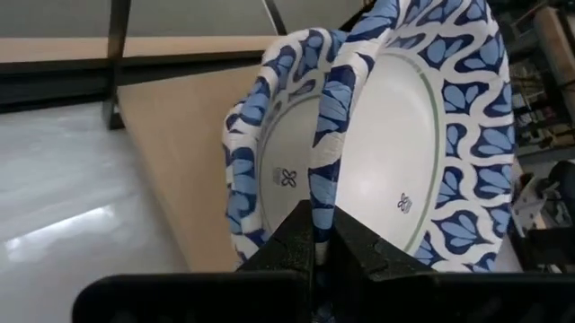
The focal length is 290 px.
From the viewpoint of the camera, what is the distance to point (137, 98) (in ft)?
0.55

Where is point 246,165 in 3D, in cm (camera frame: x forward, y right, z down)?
(11.1, -1.6, 0.0)

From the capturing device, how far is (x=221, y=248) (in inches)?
6.77

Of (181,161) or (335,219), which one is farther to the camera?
(181,161)

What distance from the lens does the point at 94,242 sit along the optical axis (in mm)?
165

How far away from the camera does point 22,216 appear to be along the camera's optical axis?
0.495 ft

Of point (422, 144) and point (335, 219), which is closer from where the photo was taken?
point (335, 219)

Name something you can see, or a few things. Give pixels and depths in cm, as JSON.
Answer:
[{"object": "top patterned bowl", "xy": [422, 153], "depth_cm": 18.7}]

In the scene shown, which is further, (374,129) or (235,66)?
(235,66)

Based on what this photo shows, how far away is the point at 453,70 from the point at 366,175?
0.272ft

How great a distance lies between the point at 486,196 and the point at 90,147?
25.1cm

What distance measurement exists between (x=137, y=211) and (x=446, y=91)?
207 mm

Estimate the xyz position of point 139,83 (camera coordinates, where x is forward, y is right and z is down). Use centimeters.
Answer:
(16.9, -8.8, -4.7)

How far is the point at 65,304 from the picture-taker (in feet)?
0.49

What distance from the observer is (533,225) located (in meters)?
0.50

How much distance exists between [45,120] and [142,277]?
0.612 feet

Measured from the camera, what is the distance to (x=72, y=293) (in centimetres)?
15.3

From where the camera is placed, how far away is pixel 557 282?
0.114ft
